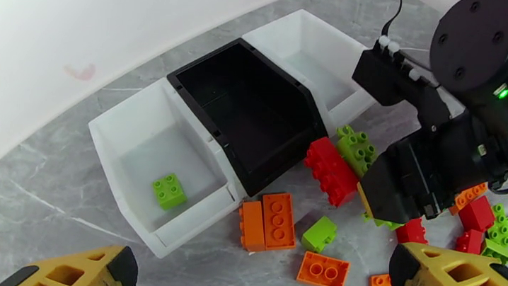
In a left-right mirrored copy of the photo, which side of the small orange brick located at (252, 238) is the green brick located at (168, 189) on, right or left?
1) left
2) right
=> 2
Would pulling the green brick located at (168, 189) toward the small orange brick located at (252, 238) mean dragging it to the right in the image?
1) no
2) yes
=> 2
